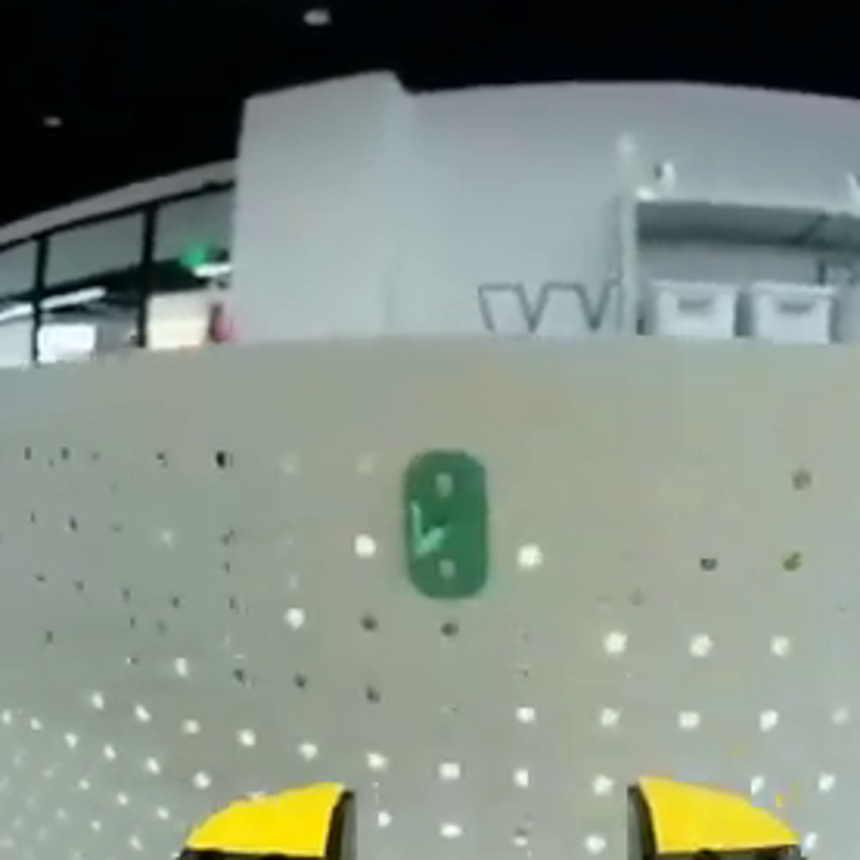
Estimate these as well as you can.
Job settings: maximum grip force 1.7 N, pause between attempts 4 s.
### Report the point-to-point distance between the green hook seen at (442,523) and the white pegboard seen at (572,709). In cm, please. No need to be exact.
approximately 7 centimetres

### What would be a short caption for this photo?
Gripper facing a green piece on a perforated board

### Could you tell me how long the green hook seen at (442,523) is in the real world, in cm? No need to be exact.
approximately 5 centimetres

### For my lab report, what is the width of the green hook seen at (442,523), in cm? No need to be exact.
approximately 3 centimetres

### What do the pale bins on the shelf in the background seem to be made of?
They seem to be made of plastic.

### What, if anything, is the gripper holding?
Nothing

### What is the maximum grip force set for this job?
1.7 N

